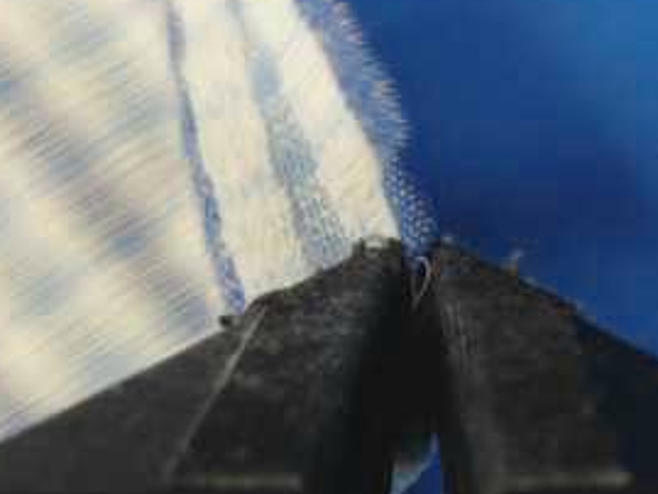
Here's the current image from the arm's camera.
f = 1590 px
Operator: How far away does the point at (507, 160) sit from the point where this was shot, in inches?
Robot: About 8.0 in.
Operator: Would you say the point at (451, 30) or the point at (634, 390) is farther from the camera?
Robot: The point at (451, 30).
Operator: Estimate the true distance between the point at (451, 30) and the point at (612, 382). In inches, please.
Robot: About 4.2 in.
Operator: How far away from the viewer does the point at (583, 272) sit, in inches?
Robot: About 7.9 in.
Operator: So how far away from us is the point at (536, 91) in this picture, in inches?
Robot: About 8.1 in.
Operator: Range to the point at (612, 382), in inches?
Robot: About 4.2 in.
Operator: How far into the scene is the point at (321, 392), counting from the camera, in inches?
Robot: About 4.2 in.
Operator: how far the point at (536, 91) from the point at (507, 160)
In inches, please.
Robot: About 0.4 in.
